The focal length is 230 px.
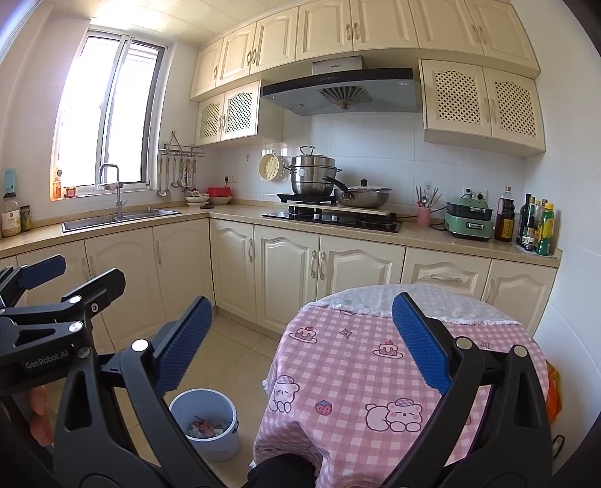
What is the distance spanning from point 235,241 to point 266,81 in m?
1.174

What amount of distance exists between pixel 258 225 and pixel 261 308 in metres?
0.520

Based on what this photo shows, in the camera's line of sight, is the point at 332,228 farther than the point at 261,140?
No

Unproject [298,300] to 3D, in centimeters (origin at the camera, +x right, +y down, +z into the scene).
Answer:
(-1.9, 37.5, 123.0)

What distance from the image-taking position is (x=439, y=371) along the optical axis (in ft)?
0.217

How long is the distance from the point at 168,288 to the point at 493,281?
1.734 metres

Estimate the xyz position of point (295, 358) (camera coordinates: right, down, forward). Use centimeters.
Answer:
(-1.2, 20.8, 33.8)

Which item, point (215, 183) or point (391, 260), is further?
point (215, 183)

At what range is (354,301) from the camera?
0.537 meters

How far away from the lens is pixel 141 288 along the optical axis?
1.058 meters

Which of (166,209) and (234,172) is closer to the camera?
(166,209)

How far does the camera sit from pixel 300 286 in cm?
120.8

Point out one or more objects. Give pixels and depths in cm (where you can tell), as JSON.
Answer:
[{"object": "white lace cover", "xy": [376, 296]}, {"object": "pink checked cloth", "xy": [349, 375], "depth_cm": 29.9}]

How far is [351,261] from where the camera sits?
1048mm

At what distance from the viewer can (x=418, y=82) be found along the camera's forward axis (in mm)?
1020

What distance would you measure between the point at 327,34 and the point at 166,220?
4.861ft

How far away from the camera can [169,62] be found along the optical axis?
1395 mm

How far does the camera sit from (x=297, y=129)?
170.1cm
